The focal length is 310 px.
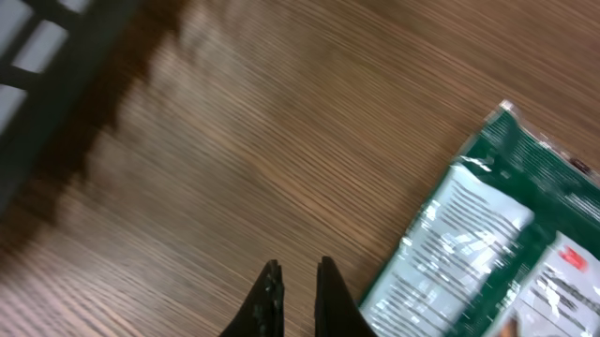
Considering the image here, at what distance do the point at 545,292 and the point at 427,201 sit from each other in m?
0.085

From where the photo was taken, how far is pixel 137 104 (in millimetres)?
198

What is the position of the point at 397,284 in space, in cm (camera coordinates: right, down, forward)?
(5.7, 6.7, 17.8)

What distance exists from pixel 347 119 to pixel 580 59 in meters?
0.162

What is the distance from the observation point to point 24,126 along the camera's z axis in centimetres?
17.1

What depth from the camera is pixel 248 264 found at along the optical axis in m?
0.193

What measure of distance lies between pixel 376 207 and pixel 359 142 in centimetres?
4.3

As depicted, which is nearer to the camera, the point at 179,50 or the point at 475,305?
the point at 475,305

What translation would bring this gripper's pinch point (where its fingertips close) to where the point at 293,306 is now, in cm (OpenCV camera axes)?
(-0.3, 5.3, 9.6)

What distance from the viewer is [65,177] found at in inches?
7.69

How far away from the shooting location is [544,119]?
0.198 meters

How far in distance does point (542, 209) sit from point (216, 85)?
0.218 m

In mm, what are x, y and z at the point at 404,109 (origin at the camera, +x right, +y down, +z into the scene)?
(68, -39, 198)

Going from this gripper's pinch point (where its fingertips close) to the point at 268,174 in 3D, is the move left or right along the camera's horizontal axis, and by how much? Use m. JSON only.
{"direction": "left", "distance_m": 0.020}

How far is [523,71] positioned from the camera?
20.0cm

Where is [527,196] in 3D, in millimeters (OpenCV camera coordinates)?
(139, 16, 184)

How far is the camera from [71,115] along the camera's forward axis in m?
0.198

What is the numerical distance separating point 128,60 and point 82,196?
0.307 feet

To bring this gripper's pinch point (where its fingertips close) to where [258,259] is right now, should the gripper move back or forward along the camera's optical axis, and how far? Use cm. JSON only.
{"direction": "forward", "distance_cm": 9.8}

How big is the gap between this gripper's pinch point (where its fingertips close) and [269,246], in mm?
101

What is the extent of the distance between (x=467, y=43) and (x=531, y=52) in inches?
1.70

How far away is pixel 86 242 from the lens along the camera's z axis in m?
0.193

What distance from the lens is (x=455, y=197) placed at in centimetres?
18.3
